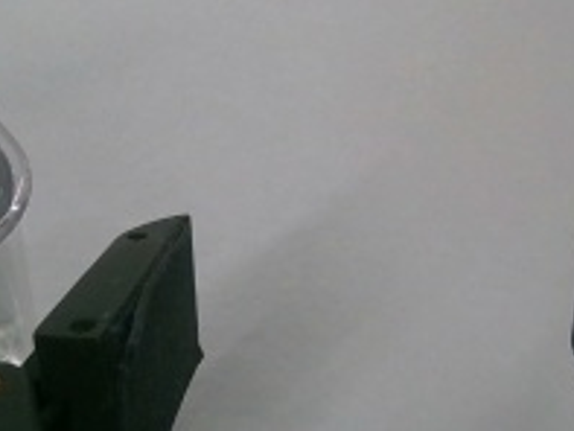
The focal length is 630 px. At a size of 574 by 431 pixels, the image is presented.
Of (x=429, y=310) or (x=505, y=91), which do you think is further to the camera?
(x=505, y=91)

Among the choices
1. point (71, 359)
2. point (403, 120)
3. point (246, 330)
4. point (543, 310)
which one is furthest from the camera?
point (403, 120)

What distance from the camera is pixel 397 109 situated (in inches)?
7.66

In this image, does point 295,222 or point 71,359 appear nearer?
point 71,359

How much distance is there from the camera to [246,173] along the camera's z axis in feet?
0.56

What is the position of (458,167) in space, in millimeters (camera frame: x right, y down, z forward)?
(52, -14, 189)

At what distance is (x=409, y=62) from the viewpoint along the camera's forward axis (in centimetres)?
20.5

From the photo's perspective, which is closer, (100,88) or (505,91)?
(100,88)

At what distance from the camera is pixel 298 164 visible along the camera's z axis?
17.6 cm

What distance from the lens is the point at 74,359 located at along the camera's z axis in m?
0.07

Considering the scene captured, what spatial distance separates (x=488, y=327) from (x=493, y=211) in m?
0.04

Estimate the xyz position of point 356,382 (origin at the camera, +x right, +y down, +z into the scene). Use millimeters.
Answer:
(17, 40, 149)

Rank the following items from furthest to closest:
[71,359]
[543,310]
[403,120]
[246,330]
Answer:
[403,120] → [543,310] → [246,330] → [71,359]

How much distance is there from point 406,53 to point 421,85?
0.01 m

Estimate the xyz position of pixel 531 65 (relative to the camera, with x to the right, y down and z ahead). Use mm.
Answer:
(86, -52, 219)

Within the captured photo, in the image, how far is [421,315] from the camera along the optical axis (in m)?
0.16

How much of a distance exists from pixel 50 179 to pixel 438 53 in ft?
0.42

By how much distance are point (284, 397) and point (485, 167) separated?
9.6 centimetres

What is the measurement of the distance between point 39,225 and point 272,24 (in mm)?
95

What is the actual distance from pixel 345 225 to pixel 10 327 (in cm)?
8.4

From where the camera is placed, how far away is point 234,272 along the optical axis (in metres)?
0.15

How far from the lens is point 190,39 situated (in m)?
0.19

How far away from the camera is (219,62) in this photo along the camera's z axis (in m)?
0.19
